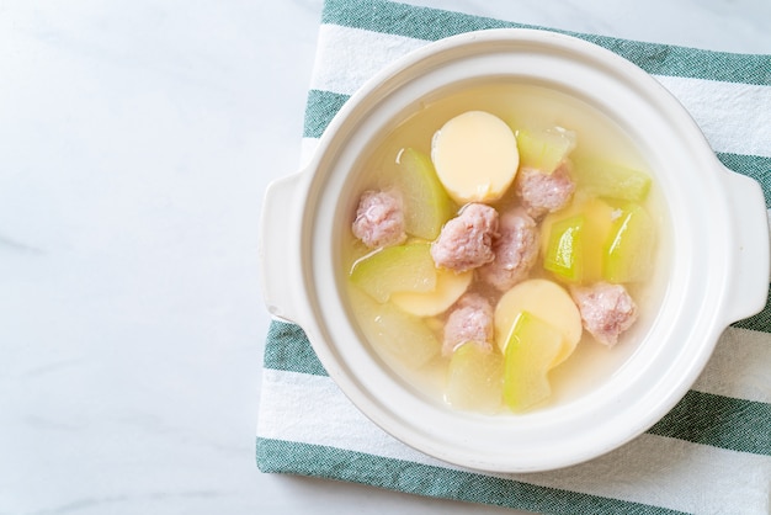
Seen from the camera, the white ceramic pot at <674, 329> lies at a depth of 53 centimeters.
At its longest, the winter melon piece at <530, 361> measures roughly 4 centimeters.
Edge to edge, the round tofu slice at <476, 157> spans 4 centimeters.
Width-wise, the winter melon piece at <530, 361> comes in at 2 centimeters.
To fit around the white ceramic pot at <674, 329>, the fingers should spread 22 centimeters.
